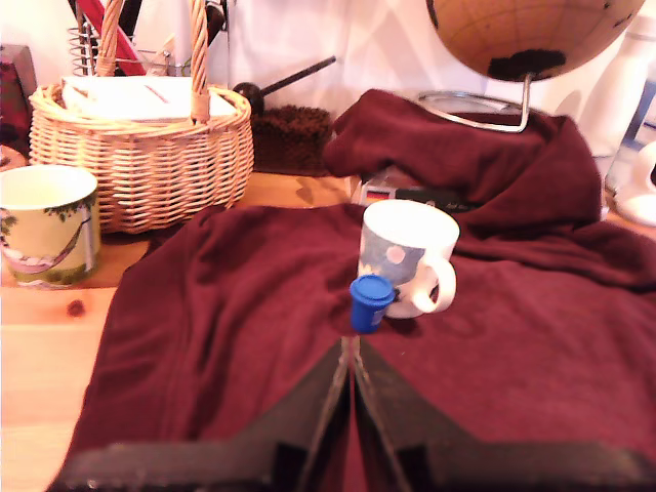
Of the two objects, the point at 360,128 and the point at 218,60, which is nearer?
the point at 360,128

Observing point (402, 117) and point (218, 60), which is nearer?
point (402, 117)

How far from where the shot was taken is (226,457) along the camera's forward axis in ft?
0.179

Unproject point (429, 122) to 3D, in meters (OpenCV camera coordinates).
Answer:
(0.113, -0.146, 0.530)

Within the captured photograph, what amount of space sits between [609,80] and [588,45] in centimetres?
26.3

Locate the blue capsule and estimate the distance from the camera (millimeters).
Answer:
(369,302), 366 millimeters

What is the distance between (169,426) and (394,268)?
0.669 ft

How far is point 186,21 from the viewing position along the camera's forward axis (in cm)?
61.6

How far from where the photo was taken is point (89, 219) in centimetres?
38.3

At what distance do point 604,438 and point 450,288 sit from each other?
5.82 inches

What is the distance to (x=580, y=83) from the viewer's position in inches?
29.60

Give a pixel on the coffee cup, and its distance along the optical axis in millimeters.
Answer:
(407, 256), 375 millimeters

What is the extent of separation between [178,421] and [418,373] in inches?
6.98

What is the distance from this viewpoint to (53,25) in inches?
24.53

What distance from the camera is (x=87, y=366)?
1.069 ft

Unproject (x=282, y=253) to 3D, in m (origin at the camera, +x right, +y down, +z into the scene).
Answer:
(-0.050, 0.004, 0.471)

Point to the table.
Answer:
[46, 359]

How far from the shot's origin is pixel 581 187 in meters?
0.508

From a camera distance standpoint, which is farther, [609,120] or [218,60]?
[609,120]

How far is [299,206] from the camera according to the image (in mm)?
581

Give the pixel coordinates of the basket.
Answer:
[144,154]
